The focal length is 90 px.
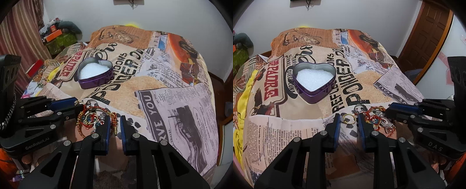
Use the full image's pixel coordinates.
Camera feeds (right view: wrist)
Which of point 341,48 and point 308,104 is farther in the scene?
point 341,48

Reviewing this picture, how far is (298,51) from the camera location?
11.20 inches

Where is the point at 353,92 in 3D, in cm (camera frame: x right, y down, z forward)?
(0.8, -0.3, 16.9)

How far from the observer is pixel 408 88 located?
0.302 meters

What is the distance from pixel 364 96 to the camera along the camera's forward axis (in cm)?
16.3

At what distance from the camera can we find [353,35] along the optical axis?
57.2 cm

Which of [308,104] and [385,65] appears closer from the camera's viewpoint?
[308,104]

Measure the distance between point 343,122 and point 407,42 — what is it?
225.2cm

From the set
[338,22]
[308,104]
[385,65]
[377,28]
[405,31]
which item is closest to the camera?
[308,104]

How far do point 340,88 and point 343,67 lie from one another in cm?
9.5

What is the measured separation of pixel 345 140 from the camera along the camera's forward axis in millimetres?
98

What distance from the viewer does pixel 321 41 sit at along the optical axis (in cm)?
46.2

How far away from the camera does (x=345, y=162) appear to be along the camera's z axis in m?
0.077

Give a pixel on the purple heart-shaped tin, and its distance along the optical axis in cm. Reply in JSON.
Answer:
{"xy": [314, 81], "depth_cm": 17.4}

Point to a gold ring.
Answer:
[348,118]

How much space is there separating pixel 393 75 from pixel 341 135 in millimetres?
319

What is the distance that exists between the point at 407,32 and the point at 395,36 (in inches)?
15.72

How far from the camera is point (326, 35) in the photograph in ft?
1.715

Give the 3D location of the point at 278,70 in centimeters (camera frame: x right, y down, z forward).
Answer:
(-19.3, -6.2, 18.0)
